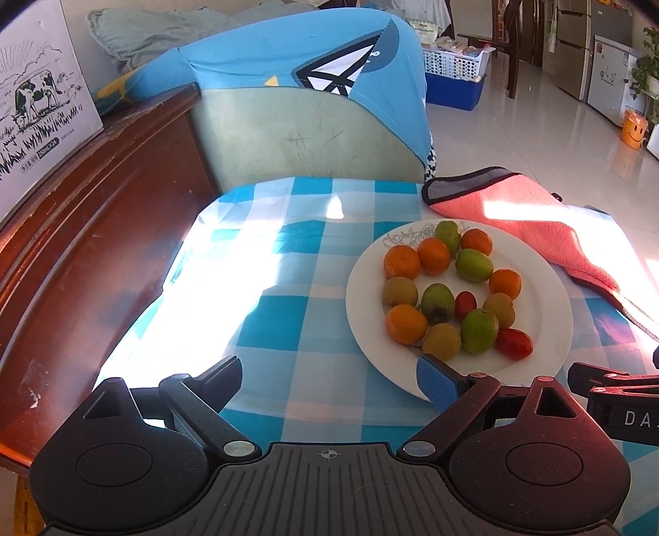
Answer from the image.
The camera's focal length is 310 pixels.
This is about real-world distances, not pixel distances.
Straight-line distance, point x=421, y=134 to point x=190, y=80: 32 centimetres.
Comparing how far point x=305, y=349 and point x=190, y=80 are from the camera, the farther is point x=190, y=80.
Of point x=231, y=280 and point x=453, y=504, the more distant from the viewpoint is point x=231, y=280.
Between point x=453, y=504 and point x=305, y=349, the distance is 21 centimetres.
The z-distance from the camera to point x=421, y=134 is 35 centimetres.
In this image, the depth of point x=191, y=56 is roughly 29 centimetres.
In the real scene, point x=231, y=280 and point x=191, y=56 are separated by 31 centimetres, point to point.
